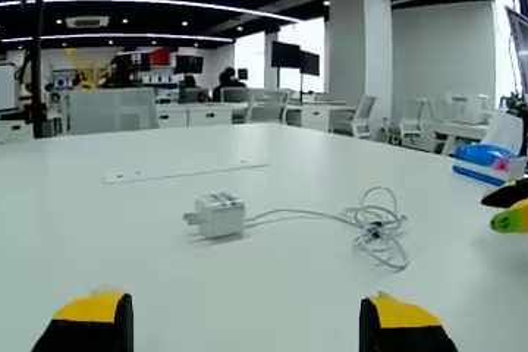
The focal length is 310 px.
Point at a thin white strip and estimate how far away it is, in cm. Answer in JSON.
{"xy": [189, 173], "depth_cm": 52.1}
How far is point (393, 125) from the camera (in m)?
4.490
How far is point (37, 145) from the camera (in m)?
0.771
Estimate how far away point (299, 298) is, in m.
0.197
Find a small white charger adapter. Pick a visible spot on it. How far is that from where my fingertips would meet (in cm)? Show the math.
Where the fingertips would meet: at (232, 269), depth ≈ 12.4 cm
Small white charger adapter: at (219, 217), depth ≈ 28.1 cm
Forward = object depth − fingertip depth = 28.1 − 12.4 = 15.7 cm
Right of the fingertips ≈ -1.5 cm
Down from the fingertips ≈ 1.2 cm
Distance = √(forward² + right² + down²) = √(15.7² + (-1.5)² + 1.2²) = 15.8 cm
